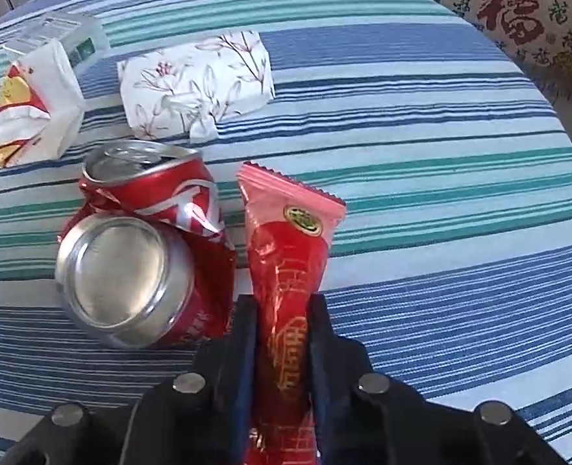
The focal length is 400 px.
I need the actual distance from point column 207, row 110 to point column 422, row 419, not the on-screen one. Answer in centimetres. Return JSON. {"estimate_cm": 17.1}
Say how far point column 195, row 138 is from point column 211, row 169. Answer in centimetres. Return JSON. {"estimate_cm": 2.0}
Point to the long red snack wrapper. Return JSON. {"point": [289, 270]}
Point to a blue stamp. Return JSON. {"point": null}
